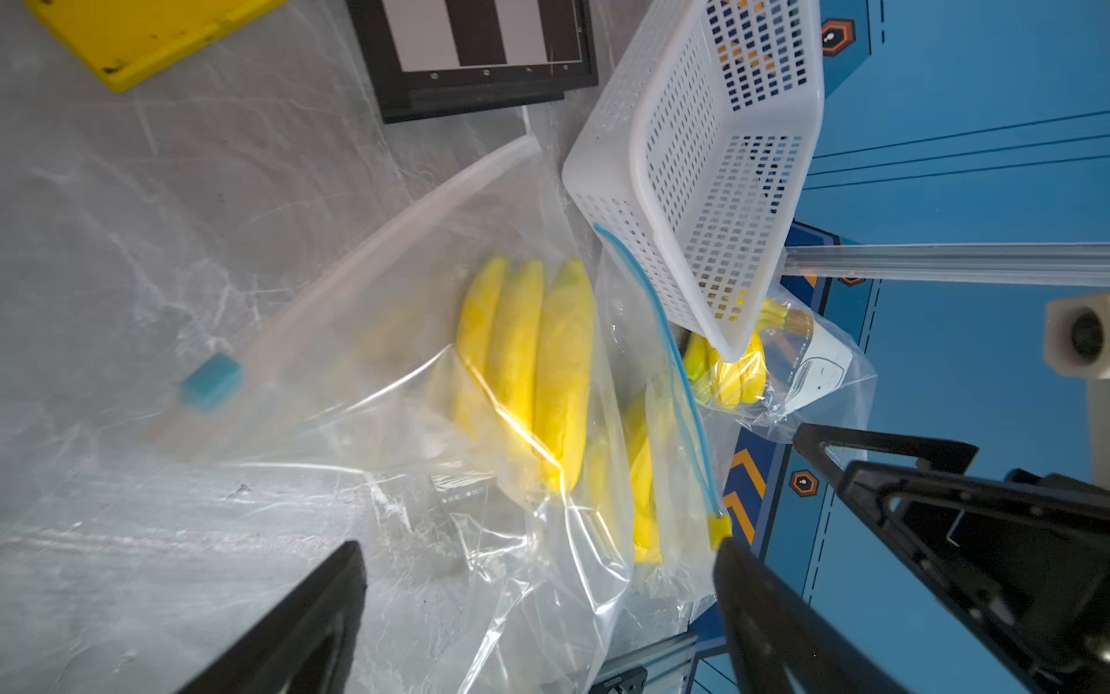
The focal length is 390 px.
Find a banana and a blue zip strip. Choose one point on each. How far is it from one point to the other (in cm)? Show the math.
Banana: at (564, 353), depth ≈ 24.6 cm
Blue zip strip: at (630, 258), depth ≈ 33.6 cm
Gap across the image ≈ 9.6 cm
Depth gap = 33.6 - 24.6 = 9.0 cm
Total distance = √(gap across the image² + depth gap²) = √(9.6² + 9.0²) = 13.2 cm
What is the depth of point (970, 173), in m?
0.539
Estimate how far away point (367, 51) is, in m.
0.206
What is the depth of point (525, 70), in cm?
24.3
